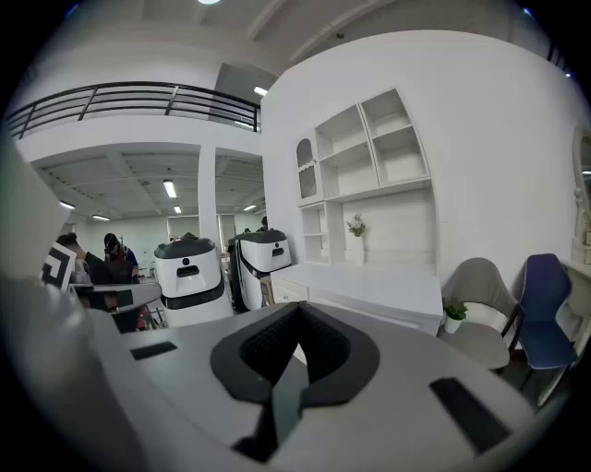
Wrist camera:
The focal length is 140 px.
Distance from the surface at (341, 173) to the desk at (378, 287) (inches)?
Just about 38.4 inches.
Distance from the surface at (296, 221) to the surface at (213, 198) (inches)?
Just about 45.2 inches.
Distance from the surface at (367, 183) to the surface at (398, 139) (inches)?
Just about 15.6 inches.
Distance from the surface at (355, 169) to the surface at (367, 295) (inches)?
Just about 38.6 inches.
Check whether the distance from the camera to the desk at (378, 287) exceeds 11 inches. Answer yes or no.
yes
